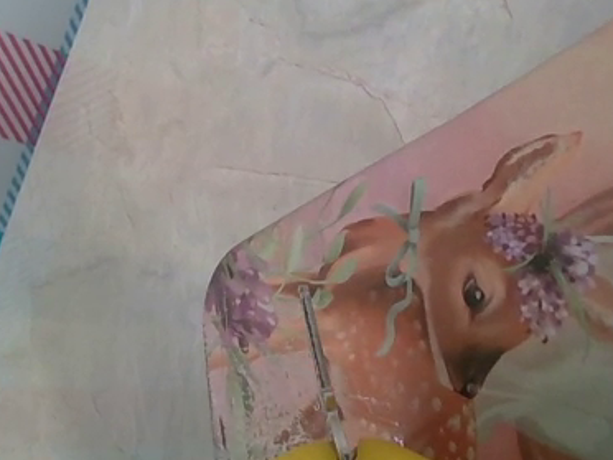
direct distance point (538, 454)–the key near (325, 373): 4 centimeters
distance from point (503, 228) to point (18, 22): 54 centimeters
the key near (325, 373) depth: 11 centimeters
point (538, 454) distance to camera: 8 centimeters
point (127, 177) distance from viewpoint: 38 centimeters
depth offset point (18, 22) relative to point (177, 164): 19 centimeters
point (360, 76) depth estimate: 25 centimeters
